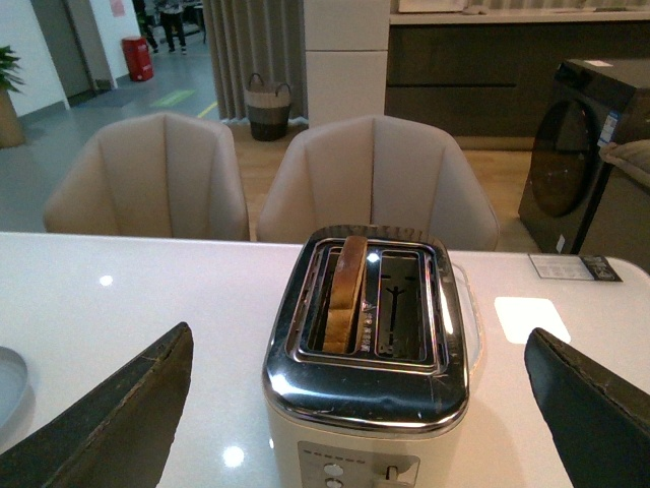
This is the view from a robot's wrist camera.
* **the bread at pixel 345,293/the toaster at pixel 372,376 closer to jaws:** The toaster.
